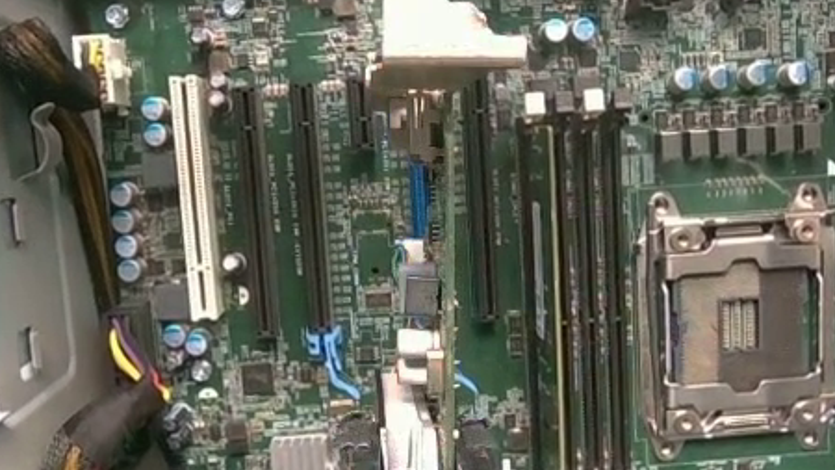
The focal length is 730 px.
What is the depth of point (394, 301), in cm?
27.2
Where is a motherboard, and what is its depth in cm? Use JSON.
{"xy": [696, 322], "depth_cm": 27.2}
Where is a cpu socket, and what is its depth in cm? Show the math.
Location: (737, 287)
Edges: (735, 217), (744, 434)
Size in pixels = √((744 − 735)² + (434 − 217)²) = 217 px
Real size ≈ 8.3 cm
Depth = focal length × real size ÷ size in pixels = 730 × 8.3 ÷ 217 = 27.9 cm
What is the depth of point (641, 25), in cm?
26.4
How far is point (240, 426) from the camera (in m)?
0.27
